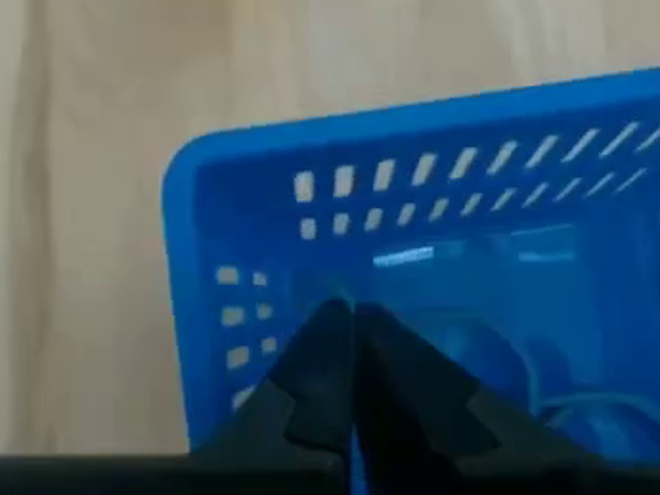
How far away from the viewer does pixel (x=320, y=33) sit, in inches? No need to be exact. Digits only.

6

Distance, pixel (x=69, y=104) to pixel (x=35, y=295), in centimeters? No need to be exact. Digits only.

5

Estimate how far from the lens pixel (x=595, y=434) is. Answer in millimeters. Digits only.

144

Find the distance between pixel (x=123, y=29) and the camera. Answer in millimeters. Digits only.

151

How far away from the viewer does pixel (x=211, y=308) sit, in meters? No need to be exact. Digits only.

0.09

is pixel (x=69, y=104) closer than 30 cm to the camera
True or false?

True

